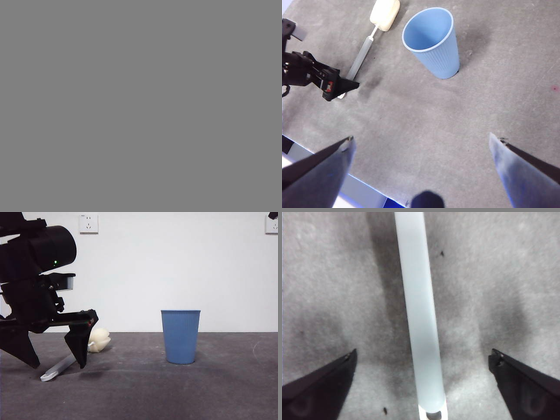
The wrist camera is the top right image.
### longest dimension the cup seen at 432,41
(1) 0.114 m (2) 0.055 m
(1)

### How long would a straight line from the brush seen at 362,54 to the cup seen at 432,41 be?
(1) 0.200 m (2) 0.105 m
(1)

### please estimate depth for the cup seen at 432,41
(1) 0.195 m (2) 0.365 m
(2)

